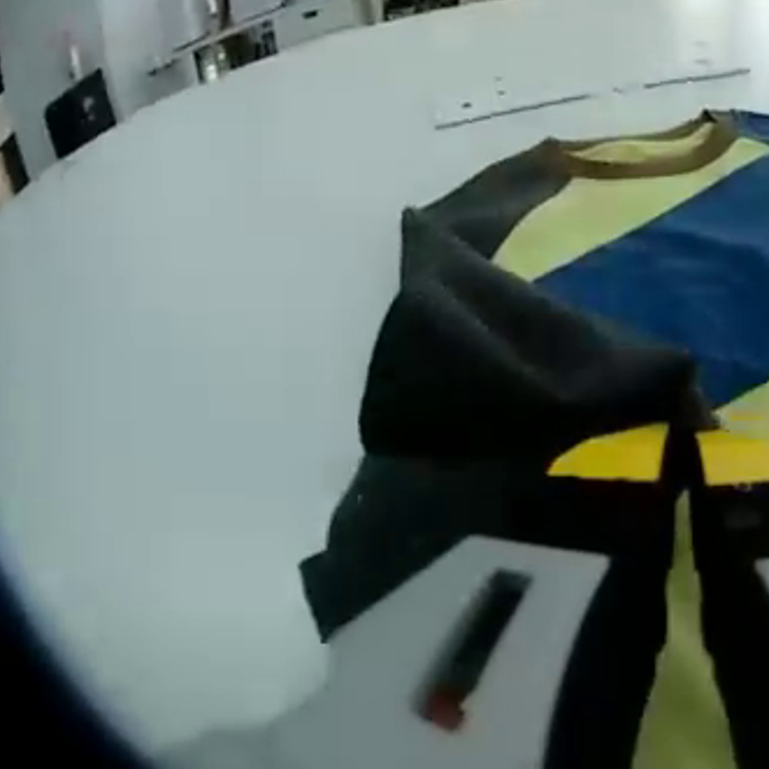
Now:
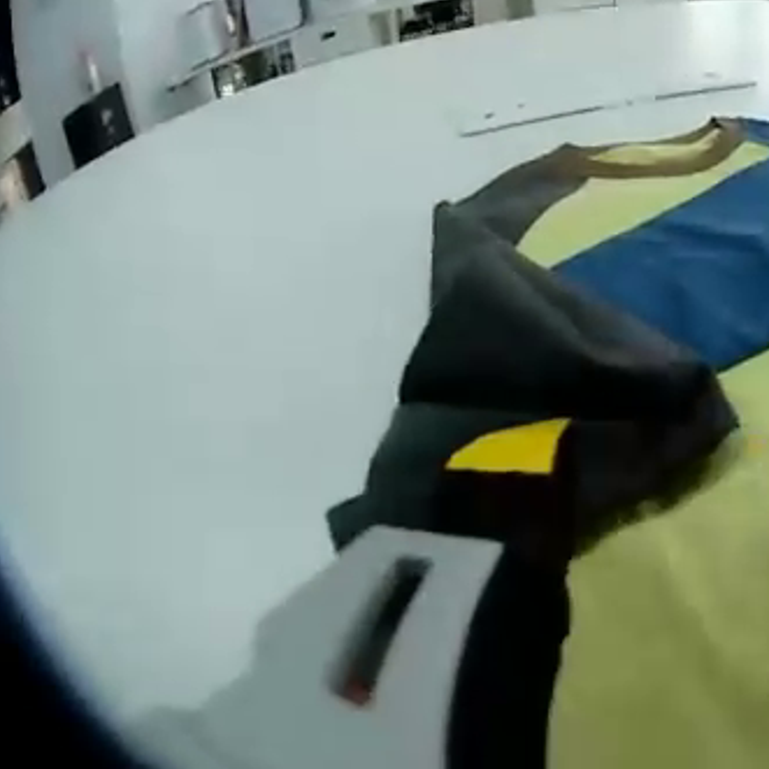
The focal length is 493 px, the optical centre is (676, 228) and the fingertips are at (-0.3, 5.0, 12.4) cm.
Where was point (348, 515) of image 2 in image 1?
[318, 570]
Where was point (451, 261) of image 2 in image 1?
[420, 276]
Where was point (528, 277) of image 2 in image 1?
[505, 294]
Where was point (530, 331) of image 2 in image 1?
[510, 358]
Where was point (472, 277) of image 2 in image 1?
[440, 297]
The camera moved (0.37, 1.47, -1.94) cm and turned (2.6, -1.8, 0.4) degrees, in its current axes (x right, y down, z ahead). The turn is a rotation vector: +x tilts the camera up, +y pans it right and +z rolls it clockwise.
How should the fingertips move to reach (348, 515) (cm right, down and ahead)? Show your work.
Match in image 1: (318, 570)
Lens distortion: too large to triangulate
Depth by eye: about 11.1 cm
Right of the camera: about -10.5 cm
Down from the camera: about 9.2 cm
Offset = (right, down, depth) - fingertips = (-10.5, 9.2, 11.1) - (-0.3, 5.0, 12.4) = (-10.2, 4.2, -1.3) cm
Between the fingers? no
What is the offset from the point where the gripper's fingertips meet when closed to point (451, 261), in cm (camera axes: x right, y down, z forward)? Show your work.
Match in image 1: (420, 276)
Lens distortion: large, but it mostly cancels out here
Without the rotation = (420, 276) rotated by (-2.6, 1.8, -0.4) degrees = (438, 299)
Parallax in y = 299 - 261 = 38 px
Pixels from centre = 299 - 228 = 71 px
Depth = (focal length * move down - pixels from centre * move ahead) / parallax = (493 * 1.47 - 71 * (-1.94)) / 38 = (724.71 - (-137.74)) / 38 = 862.45 / 38 = 22.7 cm
Right of the camera: about -11.2 cm
Down from the camera: about 1.7 cm
Offset = (right, down, depth) - fingertips = (-11.2, 1.7, 22.7) - (-0.3, 5.0, 12.4) = (-10.9, -3.3, 10.3) cm
Between the fingers? no
